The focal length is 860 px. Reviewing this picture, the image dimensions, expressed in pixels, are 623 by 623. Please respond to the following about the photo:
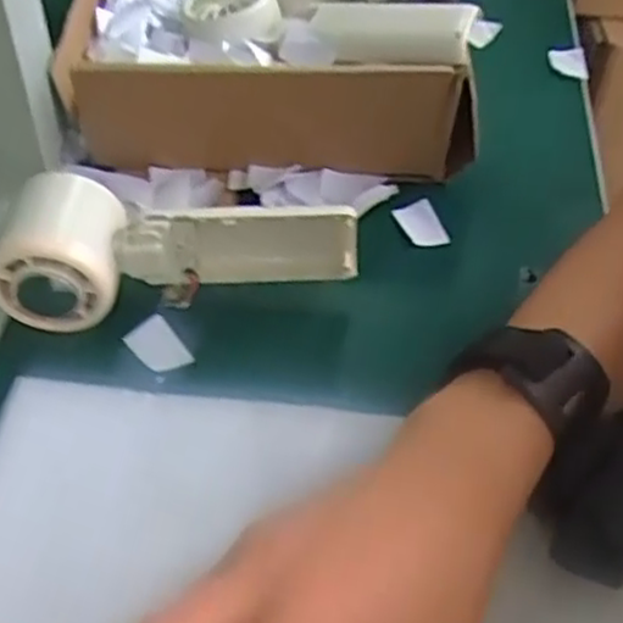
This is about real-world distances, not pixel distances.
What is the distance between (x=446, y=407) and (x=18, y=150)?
0.262 m

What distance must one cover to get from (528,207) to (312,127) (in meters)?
0.138

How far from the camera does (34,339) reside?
39.8 centimetres

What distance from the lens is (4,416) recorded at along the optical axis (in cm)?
36.6

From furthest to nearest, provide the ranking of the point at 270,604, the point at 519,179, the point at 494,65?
the point at 494,65 → the point at 519,179 → the point at 270,604

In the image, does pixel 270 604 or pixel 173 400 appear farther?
pixel 173 400

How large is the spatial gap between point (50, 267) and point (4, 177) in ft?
0.343

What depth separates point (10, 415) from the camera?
1.200 ft

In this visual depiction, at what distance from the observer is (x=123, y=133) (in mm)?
452

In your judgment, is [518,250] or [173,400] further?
[518,250]

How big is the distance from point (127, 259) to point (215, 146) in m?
0.095

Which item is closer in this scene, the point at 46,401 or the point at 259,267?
the point at 46,401

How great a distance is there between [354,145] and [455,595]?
0.860 feet

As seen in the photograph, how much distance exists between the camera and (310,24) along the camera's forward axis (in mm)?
470

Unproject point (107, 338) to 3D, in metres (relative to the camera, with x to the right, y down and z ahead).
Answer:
(-0.095, 0.012, 0.402)

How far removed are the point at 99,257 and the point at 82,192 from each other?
0.033m

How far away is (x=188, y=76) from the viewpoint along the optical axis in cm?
41.8

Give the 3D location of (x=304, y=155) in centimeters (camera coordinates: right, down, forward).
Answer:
(-0.4, -8.5, 46.6)

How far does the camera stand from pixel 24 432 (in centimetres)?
36.3

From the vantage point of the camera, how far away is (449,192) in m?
0.473

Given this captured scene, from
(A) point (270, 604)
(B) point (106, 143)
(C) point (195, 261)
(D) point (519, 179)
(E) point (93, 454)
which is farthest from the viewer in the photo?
(D) point (519, 179)

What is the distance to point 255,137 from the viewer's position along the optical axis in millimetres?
454

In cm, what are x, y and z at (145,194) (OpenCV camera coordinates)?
(-8.9, -6.3, 46.2)
